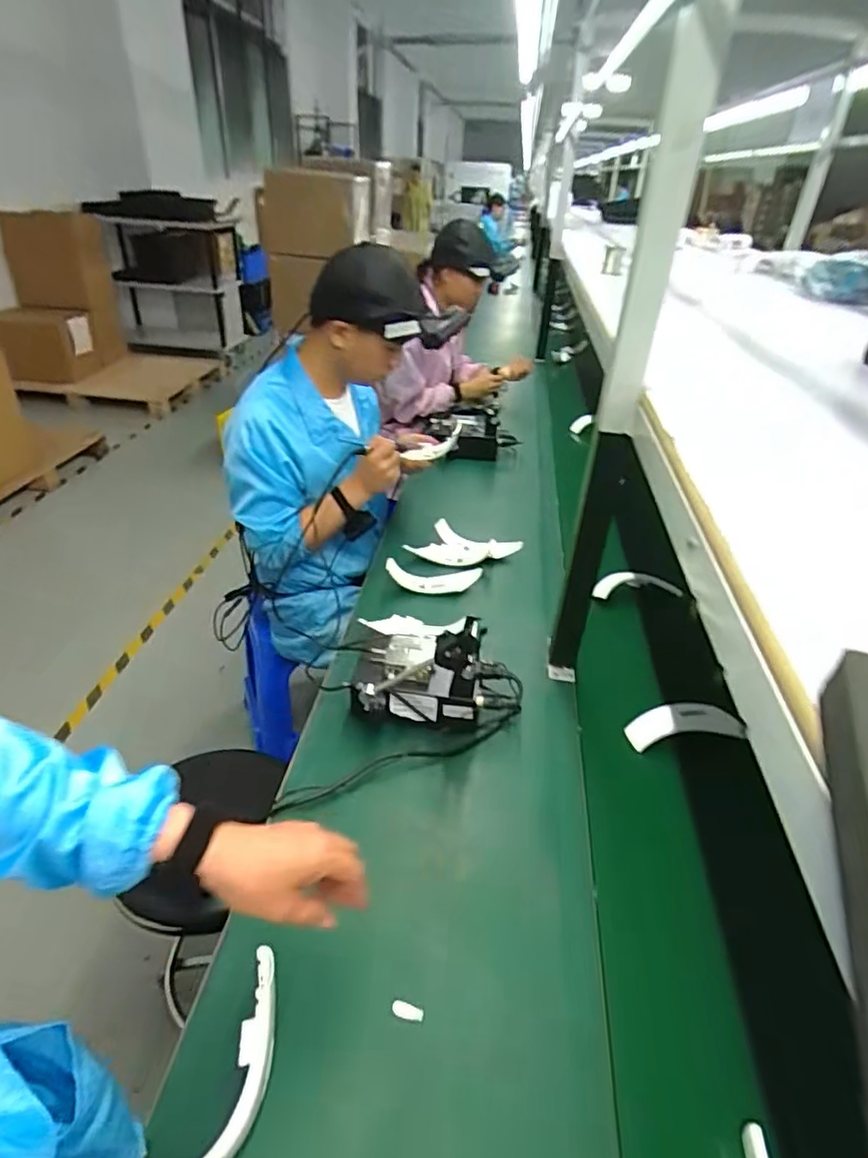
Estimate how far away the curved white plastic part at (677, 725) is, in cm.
84.4
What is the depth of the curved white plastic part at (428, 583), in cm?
111.4
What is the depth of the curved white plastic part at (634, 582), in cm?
115.3
